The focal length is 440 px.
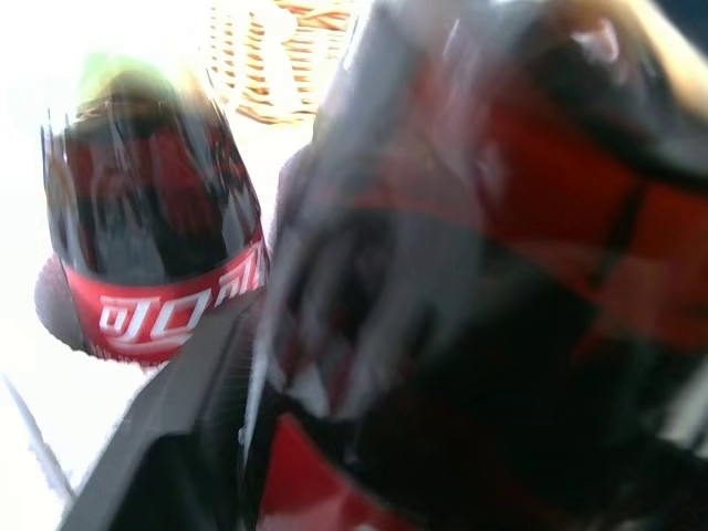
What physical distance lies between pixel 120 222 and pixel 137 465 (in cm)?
5.2

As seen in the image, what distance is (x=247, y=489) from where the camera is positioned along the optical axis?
65 mm

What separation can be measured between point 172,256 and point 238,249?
0.01 meters

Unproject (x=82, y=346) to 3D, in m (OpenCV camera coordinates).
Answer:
(-0.064, 0.019, 0.102)

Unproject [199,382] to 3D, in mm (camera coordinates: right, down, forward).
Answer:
(-23, 17, 64)

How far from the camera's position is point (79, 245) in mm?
92

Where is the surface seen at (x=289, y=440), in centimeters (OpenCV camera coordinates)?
(-0.9, 2.5, 6.2)

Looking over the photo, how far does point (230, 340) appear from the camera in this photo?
7.2 centimetres

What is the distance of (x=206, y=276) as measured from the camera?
0.10 meters

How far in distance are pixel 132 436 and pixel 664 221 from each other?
2.85 inches

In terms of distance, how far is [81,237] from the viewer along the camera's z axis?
0.09m

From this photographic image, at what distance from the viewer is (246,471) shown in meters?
0.07

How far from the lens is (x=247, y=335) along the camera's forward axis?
0.239 feet

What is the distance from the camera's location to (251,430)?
65mm

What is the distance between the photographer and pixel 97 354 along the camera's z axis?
10.1 cm
